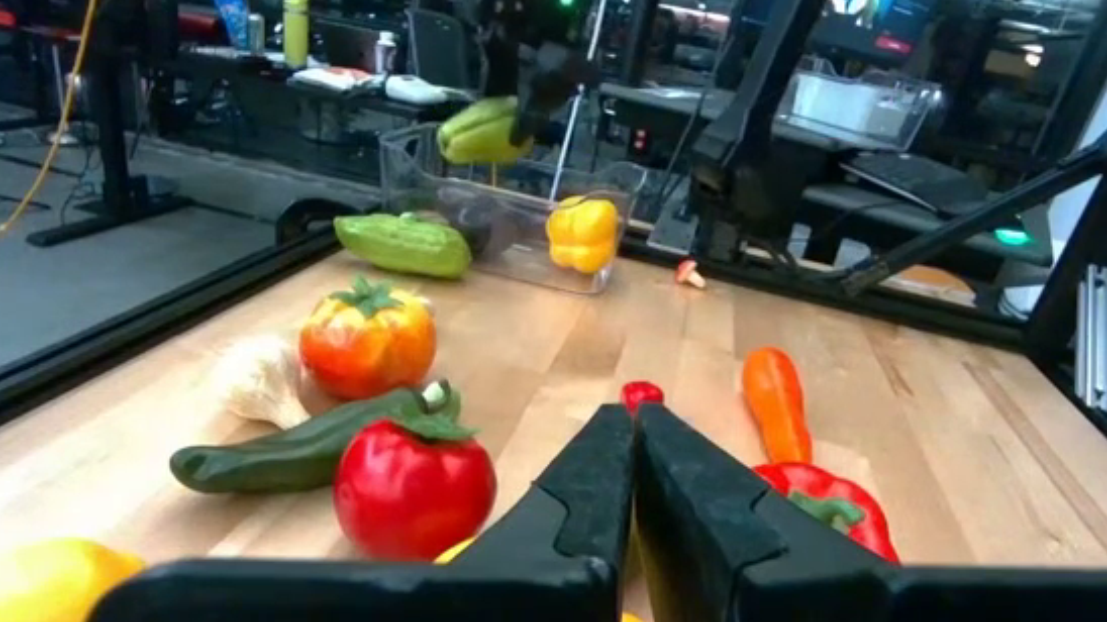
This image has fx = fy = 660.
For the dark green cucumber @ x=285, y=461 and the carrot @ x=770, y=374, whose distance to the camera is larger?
the carrot
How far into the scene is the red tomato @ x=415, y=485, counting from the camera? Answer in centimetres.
27.9 cm
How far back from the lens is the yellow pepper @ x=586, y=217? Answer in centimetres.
62.0 cm
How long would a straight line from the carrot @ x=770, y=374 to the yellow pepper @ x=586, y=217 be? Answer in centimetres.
23.8 cm
